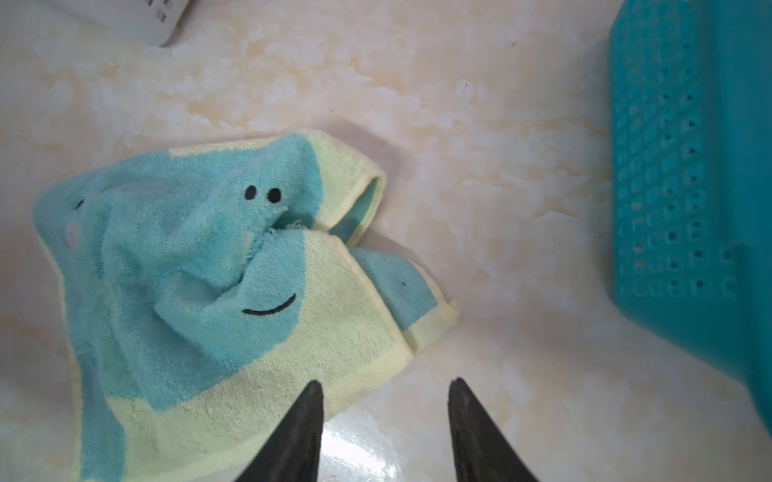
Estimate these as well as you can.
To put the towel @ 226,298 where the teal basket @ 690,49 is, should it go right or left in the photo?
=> Right
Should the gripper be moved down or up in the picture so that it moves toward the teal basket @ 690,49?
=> Up
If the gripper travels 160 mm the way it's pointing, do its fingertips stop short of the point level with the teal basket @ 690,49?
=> No
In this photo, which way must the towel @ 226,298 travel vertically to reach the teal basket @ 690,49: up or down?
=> Up
